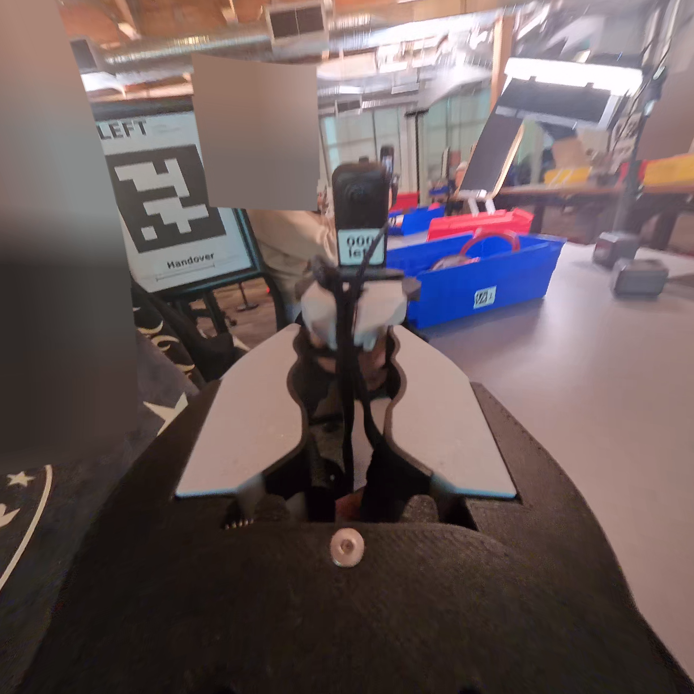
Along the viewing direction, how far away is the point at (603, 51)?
Close to 411.4 cm.
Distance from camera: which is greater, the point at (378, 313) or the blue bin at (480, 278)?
The blue bin at (480, 278), by depth.
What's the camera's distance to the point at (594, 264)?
I'd estimate 66.4 cm.
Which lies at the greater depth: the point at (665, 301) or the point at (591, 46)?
The point at (591, 46) lies farther out.
